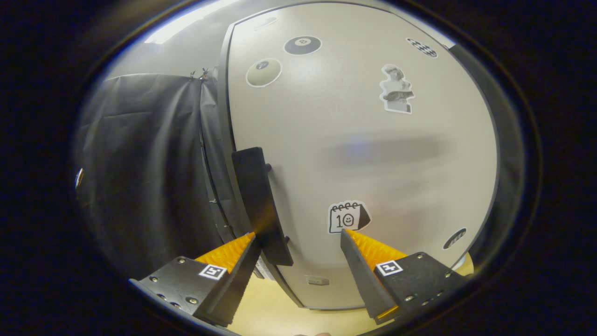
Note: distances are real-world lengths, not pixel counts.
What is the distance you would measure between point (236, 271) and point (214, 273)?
0.61 inches

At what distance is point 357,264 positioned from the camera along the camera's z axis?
87 millimetres

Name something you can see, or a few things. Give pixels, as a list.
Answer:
- light wooden tabletop [275,308]
- black cloth wall [149,172]
- pale cabinet door [354,139]
- dark vertical bar handle [261,200]
- calendar sticker [347,216]

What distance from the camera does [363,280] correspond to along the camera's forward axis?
2.70 inches

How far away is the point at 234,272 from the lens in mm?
69

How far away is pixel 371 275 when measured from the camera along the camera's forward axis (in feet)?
0.210

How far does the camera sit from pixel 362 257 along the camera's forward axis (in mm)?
85

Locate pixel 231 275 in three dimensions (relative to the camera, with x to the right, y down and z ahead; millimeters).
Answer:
(-42, 70, 65)

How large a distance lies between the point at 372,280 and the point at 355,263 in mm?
34

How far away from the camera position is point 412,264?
0.182 feet

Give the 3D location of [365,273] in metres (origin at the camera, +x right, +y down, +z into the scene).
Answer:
(0.040, 0.071, 0.070)

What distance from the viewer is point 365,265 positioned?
76 mm

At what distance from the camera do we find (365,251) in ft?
0.304
